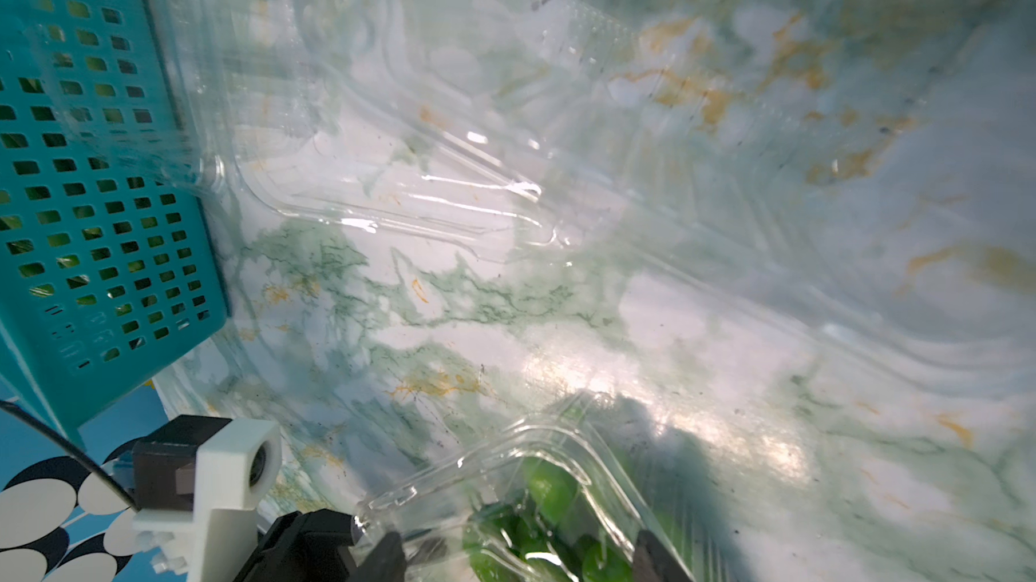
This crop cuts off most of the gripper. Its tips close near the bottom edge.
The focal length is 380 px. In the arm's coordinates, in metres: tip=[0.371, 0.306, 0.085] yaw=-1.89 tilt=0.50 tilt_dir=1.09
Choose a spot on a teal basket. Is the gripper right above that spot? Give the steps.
Teal basket: pixel (80, 291)
Spot straight below the gripper: (593, 407)
Error right in the picture ≈ -0.263 m
Error up in the picture ≈ 0.025 m
Picture right, in the arm's axes = (cos(yaw), sin(yaw)) = (cos(-1.89), sin(-1.89)) = (-0.314, -0.949)
Picture up, in the arm's axes = (-sin(yaw), cos(yaw)) = (0.949, -0.314)
Move = error right · picture right + error up · picture up = -0.263 · (-0.314, -0.949) + 0.025 · (0.949, -0.314) = (0.106, 0.242) m
Target = tip + move = (0.371, 0.306) + (0.106, 0.242) = (0.477, 0.548) m
Length of the move = √(0.106² + 0.242²) = 0.264 m
Lined up (within 0.02 m)? 0.264 ≥ 0.02, so no
